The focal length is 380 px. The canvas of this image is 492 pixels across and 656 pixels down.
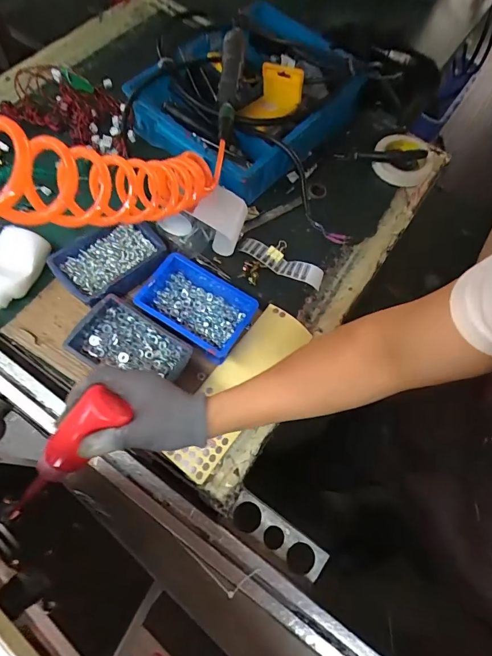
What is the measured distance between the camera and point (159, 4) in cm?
82.5

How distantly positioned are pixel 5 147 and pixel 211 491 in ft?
2.140

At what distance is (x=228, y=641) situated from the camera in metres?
0.431

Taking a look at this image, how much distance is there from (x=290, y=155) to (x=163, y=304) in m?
0.328

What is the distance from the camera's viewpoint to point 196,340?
1.614ft

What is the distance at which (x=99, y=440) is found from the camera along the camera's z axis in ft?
1.086

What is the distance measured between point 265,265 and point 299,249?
6.2 centimetres

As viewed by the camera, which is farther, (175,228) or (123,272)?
(175,228)

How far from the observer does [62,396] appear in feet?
1.679

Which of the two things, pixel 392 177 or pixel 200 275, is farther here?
pixel 392 177

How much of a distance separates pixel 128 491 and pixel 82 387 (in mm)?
202

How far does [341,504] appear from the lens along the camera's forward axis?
1.026 m

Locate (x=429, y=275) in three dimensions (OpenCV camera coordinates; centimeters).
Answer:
(77.1, -22.2, 158.8)

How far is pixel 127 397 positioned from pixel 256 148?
50.9cm

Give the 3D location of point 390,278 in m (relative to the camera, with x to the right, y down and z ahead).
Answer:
(0.585, -0.199, 1.521)

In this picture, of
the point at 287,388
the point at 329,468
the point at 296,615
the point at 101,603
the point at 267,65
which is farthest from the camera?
the point at 329,468

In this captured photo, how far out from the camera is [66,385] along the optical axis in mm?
507

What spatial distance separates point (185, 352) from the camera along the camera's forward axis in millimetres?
495

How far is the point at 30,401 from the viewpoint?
0.517 meters

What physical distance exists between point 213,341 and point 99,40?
2.438 ft

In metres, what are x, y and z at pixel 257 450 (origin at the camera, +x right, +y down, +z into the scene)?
(0.015, 0.162, 0.499)

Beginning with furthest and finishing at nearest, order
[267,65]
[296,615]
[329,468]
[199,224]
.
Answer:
[329,468], [267,65], [199,224], [296,615]

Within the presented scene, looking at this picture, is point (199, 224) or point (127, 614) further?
point (199, 224)
